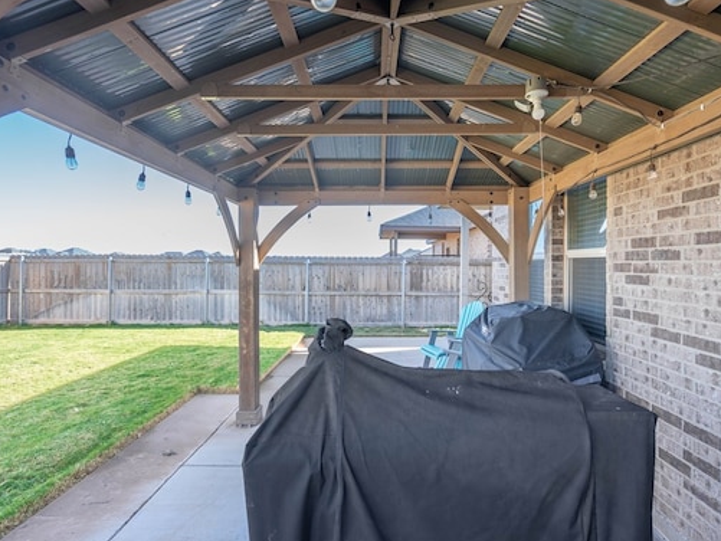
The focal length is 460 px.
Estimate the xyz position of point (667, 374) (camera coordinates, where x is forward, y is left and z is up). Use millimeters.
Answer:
(3061, -2067, -702)

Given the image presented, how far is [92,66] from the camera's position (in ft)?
8.15

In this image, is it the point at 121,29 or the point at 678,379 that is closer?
the point at 121,29

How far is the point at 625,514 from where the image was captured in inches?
49.8

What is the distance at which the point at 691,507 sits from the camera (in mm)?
2794

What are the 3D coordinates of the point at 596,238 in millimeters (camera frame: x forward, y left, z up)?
(4402, -2292, 315)

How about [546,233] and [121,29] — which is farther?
[546,233]

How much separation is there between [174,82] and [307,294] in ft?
30.0

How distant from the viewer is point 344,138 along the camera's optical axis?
493cm

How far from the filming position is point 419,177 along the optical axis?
5.79m

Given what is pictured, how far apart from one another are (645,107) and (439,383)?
2.45 meters

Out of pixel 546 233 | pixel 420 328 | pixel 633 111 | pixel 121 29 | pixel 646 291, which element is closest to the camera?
pixel 121 29

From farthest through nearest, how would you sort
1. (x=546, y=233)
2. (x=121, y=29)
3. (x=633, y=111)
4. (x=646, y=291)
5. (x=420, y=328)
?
(x=420, y=328) → (x=546, y=233) → (x=646, y=291) → (x=633, y=111) → (x=121, y=29)

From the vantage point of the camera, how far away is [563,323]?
12.7 feet

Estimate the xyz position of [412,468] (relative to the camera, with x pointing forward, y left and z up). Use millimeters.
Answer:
(1310, -147, -555)

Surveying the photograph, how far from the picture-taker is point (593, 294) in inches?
174

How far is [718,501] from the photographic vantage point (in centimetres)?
255

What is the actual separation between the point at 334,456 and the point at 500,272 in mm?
7442

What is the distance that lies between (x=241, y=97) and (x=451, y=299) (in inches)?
377

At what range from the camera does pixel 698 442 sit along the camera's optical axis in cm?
272

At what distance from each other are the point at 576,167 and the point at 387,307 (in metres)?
7.99

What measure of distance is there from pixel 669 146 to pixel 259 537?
310cm

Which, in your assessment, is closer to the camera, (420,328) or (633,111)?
(633,111)
